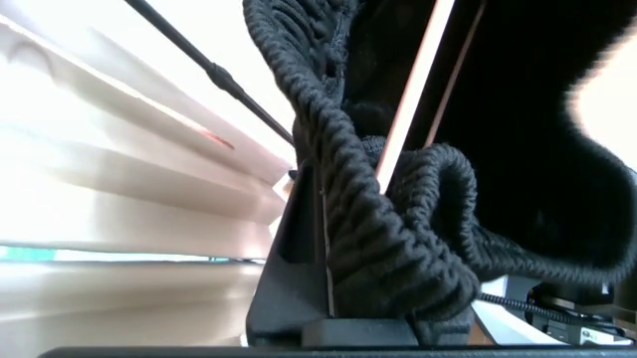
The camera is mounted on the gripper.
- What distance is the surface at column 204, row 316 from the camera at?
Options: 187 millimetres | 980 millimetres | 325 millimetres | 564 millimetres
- 980 millimetres
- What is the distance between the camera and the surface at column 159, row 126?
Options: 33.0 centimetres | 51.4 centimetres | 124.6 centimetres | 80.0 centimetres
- 80.0 centimetres
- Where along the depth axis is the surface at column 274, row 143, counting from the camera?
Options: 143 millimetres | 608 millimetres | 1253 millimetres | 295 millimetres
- 1253 millimetres
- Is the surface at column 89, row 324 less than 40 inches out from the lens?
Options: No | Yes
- Yes
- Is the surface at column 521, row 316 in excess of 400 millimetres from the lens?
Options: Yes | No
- Yes
